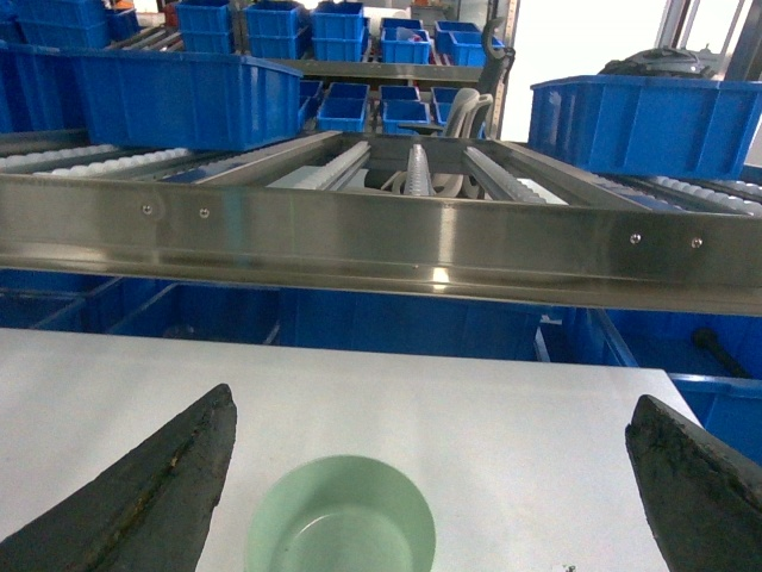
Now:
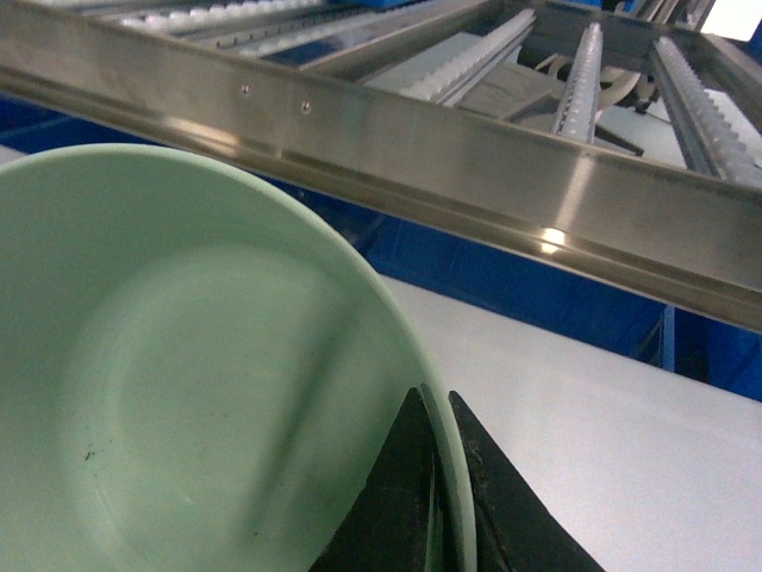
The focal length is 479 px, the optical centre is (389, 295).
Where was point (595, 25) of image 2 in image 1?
[417, 145]
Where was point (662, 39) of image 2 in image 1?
[469, 148]
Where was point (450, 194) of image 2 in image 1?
[337, 257]
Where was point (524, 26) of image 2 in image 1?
[363, 152]
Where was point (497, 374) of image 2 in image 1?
[412, 397]
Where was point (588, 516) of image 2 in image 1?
[516, 478]
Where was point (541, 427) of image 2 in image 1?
[459, 425]
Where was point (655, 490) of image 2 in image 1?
[559, 445]
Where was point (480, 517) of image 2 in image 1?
on the gripper
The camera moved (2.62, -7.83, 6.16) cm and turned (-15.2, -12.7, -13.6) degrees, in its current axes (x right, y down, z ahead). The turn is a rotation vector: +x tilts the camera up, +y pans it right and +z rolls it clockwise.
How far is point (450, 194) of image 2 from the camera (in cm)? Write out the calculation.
In image 1: (337, 257)
Lens distortion: small
With the camera's turn undone = (337, 257) rotated by (15.2, 12.7, 13.6) degrees = (470, 124)
Disparity in y = 124 - 194 = -70 px
Pixels from centre = 124 - 295 = -171 px
Depth = (focal length * move down - pixels from centre * move ahead) / disparity = (479 * (-7.83) - (-171) * 6.16) / (-70) = (-3750.57 - (-1053.36)) / (-70) = -2697.21 / (-70) = 38.5 cm
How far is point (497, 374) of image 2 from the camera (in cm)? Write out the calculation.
In image 1: (412, 397)
Lens distortion: small
With the camera's turn undone = (412, 397) rotated by (15.2, 12.7, 13.6) degrees = (509, 286)
Disparity in y = 286 - 374 = -88 px
Pixels from centre = 286 - 295 = -9 px
Depth = (focal length * move down - pixels from centre * move ahead) / disparity = (479 * (-7.83) - (-9) * 6.16) / (-88) = (-3750.57 - (-55.44)) / (-88) = -3695.13 / (-88) = 42.0 cm
